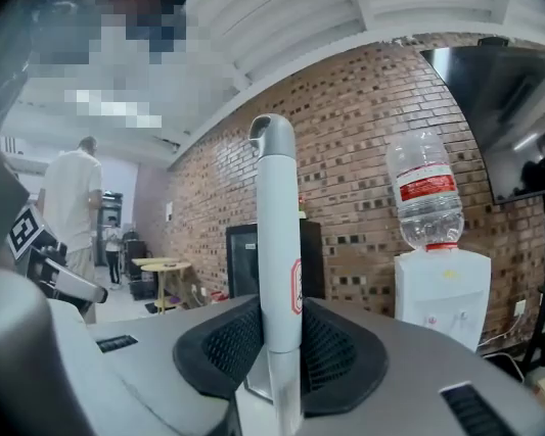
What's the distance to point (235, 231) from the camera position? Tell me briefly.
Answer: Measured from the camera, point (235, 231) is 804 mm away.
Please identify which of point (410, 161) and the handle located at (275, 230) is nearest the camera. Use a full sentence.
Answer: Comparing point (410, 161) with the handle located at (275, 230), the nearer to the camera is the handle located at (275, 230).
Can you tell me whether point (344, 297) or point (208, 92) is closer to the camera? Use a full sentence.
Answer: Of point (344, 297) and point (208, 92), the one in front from the camera's view is point (344, 297).
